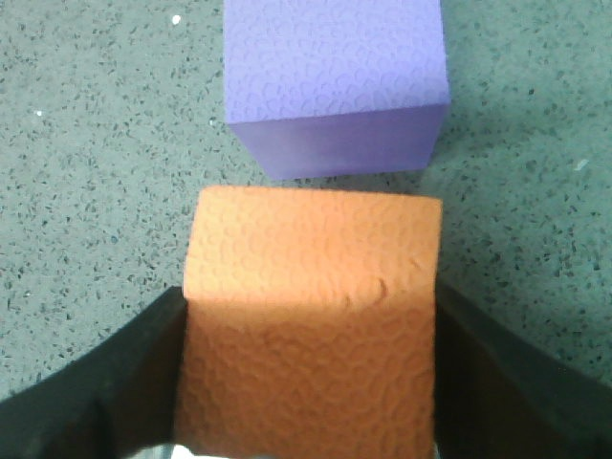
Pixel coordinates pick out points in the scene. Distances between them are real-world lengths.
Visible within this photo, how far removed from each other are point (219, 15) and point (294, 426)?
0.175 meters

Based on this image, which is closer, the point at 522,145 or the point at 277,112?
the point at 277,112

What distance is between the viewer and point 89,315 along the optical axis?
188 millimetres

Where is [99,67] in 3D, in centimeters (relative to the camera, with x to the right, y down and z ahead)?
(-9.3, -6.3, 21.2)

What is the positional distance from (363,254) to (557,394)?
0.045 metres

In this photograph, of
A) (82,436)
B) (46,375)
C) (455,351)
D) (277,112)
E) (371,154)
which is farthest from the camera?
(46,375)

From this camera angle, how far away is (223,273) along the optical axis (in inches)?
4.22

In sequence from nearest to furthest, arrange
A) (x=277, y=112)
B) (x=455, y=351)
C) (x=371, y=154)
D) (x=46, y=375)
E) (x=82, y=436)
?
(x=82, y=436)
(x=455, y=351)
(x=277, y=112)
(x=371, y=154)
(x=46, y=375)

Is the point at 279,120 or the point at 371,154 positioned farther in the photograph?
the point at 371,154

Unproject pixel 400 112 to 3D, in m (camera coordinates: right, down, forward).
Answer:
(0.025, -0.026, 0.125)

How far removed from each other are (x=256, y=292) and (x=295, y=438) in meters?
0.030

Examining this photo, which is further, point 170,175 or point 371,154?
point 170,175

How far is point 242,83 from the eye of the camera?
0.131 meters

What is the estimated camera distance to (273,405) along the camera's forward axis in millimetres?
96

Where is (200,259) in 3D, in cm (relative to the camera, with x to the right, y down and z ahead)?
(-2.5, 1.2, 11.0)

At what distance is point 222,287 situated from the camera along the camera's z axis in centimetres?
10.6

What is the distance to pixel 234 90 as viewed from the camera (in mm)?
132

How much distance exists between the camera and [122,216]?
0.639 ft

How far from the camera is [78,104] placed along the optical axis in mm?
209

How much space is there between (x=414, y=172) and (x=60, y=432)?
5.72 inches

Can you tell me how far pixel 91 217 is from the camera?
0.197 meters

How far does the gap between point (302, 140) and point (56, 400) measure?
9.6 cm

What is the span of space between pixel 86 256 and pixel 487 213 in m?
0.159
